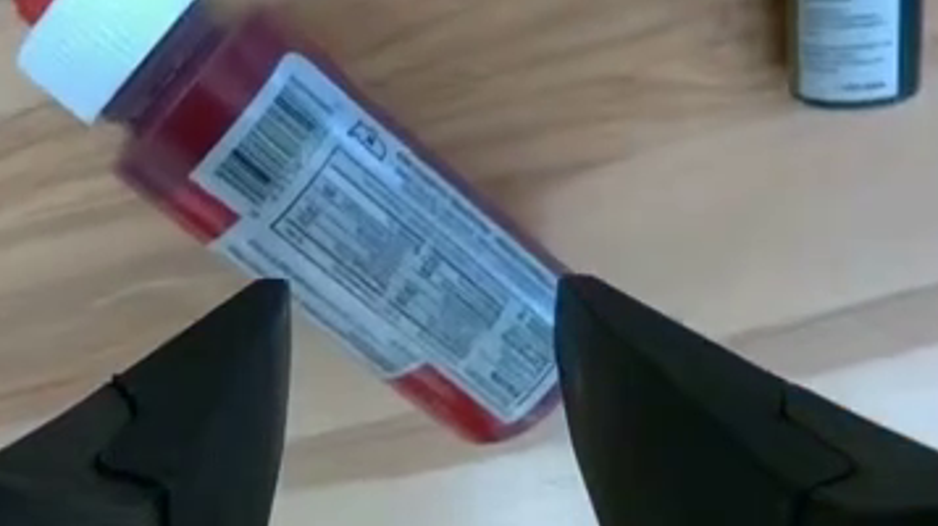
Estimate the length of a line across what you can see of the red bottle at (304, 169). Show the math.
Real size ≈ 3.2 cm
Opposite edges: (235, 260), (362, 95)
Size in the image = √((362 − 235)² + (260 − 95)²) = 208 px
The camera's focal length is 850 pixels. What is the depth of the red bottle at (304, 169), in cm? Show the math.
Depth = focal length × real size / size in the image = 850 × 3.2 / 208 = 13.1 cm
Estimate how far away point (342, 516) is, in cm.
18.8
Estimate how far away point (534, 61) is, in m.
0.15
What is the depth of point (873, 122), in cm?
15.8
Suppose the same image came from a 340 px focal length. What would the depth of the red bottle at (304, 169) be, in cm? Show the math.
Depth = focal length × real size / size in the image = 340 × 3.2 / 208 = 5.2 cm
